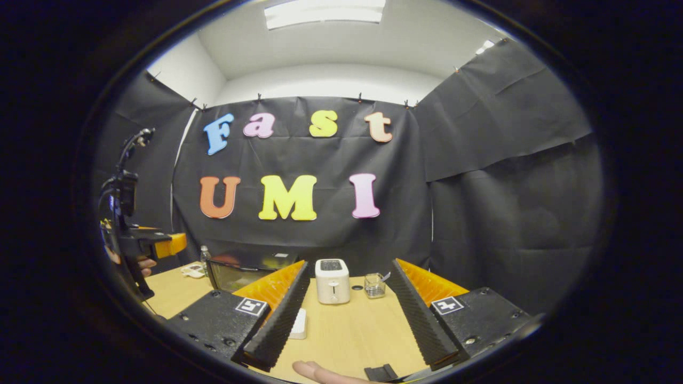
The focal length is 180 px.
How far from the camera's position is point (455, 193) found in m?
0.836

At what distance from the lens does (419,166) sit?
111.6cm

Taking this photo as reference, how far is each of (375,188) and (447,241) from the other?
0.601 m

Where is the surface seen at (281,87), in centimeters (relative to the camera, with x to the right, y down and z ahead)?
(-54.1, -107.3, 112.7)

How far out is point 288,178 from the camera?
101.0cm

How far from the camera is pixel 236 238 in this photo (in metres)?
0.858

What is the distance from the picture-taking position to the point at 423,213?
3.430 feet

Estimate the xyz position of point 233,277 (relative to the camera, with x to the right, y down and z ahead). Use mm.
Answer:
(-392, 328, 449)

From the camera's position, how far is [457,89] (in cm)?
70.2

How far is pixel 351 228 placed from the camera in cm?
98.7

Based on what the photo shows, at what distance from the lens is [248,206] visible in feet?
3.039

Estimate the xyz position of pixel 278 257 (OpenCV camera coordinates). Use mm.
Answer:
(-286, 305, 665)

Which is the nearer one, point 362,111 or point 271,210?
point 271,210

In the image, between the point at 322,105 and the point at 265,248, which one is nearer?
the point at 265,248

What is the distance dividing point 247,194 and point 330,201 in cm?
52.1

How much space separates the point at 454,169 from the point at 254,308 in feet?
3.504

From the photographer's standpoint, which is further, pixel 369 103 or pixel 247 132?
pixel 369 103

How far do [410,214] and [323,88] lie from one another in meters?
1.376

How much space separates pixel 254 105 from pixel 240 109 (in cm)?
11.2

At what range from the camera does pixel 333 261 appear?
2.413 ft

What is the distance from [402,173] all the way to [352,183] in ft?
1.174
